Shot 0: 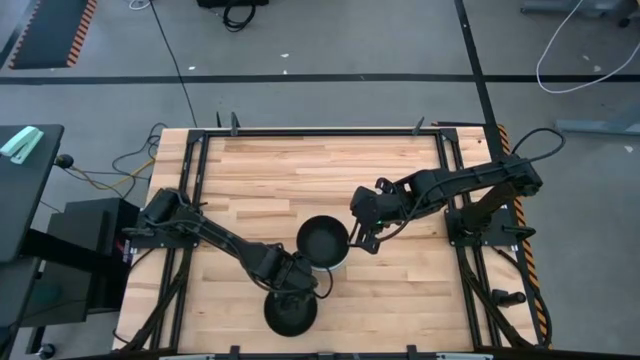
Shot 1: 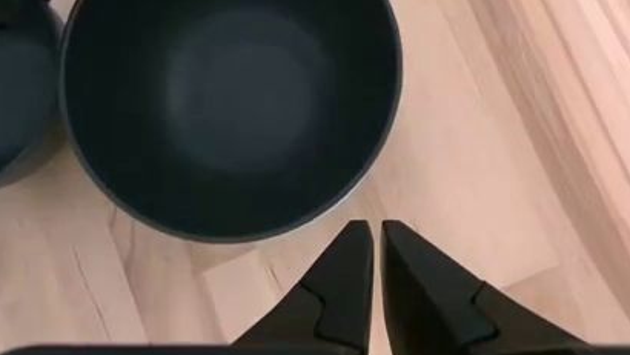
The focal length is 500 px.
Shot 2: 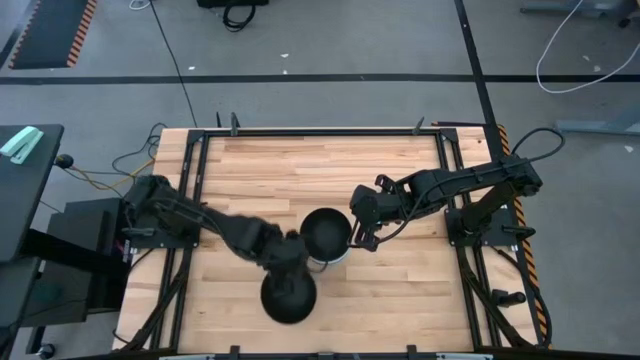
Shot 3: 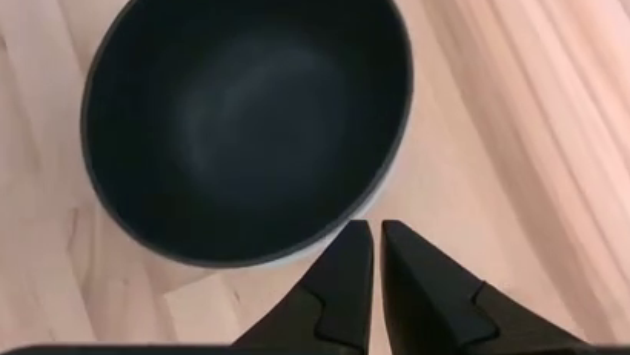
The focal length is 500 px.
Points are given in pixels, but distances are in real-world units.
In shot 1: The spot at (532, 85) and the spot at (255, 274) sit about 23 centimeters from each other.
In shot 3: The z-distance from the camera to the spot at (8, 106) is 37 centimeters.
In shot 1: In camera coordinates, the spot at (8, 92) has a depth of 36 centimeters.
